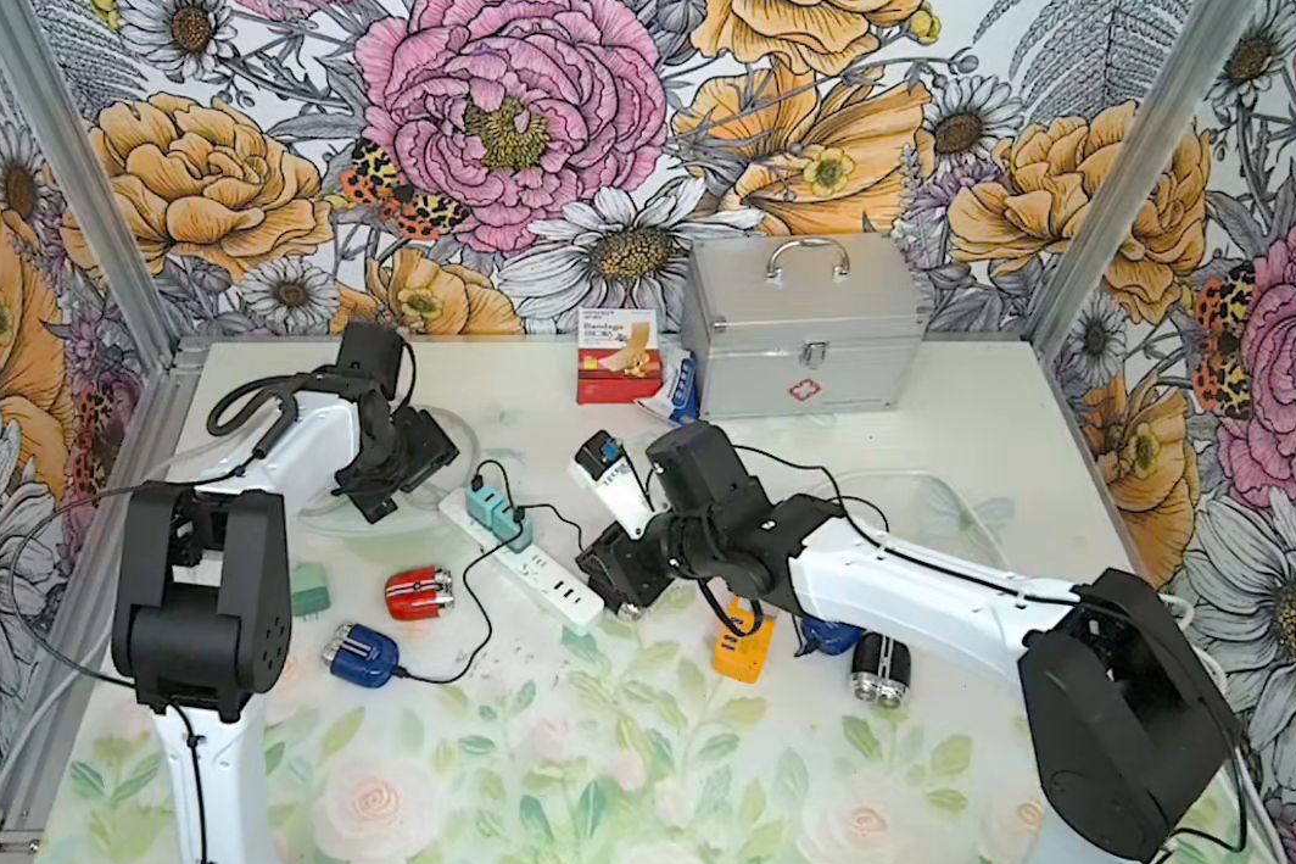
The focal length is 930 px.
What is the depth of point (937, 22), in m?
0.949
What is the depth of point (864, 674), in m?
0.914
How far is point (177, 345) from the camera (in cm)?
126.2
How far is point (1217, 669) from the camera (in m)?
0.945
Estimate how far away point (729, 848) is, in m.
0.835
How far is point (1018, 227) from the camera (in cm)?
114.5
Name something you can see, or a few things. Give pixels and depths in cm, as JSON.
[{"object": "teal USB charger", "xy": [487, 508], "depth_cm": 98.8}, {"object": "red white bandage box", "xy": [619, 356], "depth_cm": 117.2}]
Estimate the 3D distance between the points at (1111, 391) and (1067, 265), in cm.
16.8
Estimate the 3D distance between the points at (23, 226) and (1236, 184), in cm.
123.0
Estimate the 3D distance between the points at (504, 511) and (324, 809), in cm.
33.1
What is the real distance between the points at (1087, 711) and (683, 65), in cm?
75.2
